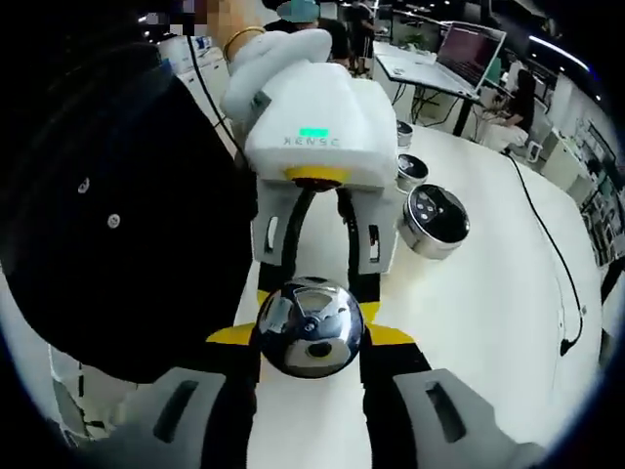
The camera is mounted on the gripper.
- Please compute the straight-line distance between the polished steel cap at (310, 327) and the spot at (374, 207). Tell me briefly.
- Straight line: 0.081 metres.
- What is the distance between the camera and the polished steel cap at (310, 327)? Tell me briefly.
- 0.092 metres from the camera.
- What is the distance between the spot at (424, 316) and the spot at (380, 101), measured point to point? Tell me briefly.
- 0.217 metres or so.
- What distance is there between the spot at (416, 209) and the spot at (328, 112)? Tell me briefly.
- Around 0.093 metres, point to point.
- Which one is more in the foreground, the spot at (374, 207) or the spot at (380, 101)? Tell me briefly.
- The spot at (380, 101) is closer.
